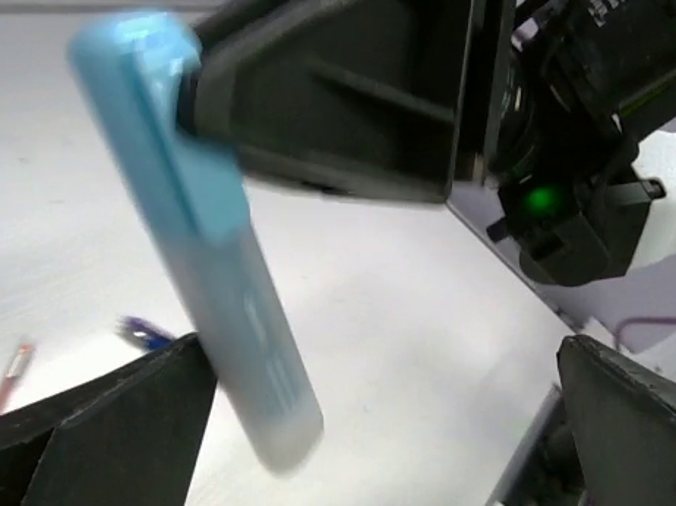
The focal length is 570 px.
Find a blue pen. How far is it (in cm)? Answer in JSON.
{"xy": [129, 59], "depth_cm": 10.3}
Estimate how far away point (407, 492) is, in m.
0.50
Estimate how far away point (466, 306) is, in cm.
71.4
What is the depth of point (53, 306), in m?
0.43
